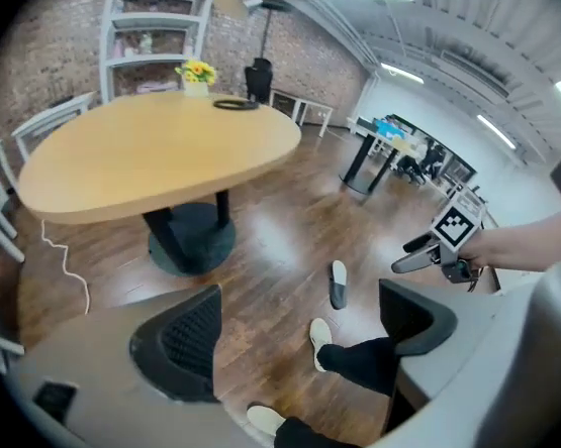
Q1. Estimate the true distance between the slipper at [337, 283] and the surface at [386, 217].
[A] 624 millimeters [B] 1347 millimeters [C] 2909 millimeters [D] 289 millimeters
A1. [B]

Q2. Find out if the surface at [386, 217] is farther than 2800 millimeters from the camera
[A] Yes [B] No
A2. [B]

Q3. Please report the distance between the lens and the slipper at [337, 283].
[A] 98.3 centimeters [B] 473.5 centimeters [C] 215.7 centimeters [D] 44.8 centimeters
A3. [A]

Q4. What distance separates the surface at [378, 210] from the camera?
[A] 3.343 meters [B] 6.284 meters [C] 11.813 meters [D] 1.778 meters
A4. [D]

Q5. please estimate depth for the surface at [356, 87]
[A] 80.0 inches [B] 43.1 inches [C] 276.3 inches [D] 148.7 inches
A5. [D]

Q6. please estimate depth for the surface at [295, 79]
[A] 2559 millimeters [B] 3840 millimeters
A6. [A]

